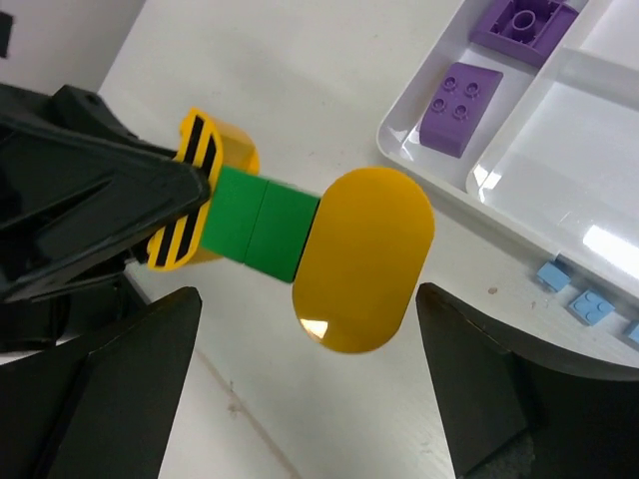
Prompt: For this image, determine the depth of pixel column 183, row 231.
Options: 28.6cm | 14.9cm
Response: 14.9cm

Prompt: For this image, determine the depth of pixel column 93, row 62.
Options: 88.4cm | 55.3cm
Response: 55.3cm

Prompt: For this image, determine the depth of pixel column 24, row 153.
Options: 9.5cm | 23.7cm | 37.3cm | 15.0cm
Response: 15.0cm

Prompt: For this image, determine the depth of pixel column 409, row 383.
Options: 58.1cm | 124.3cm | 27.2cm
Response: 27.2cm

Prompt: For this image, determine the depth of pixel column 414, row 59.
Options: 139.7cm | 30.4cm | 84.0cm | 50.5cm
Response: 30.4cm

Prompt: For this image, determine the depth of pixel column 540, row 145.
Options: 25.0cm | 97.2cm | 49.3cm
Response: 25.0cm

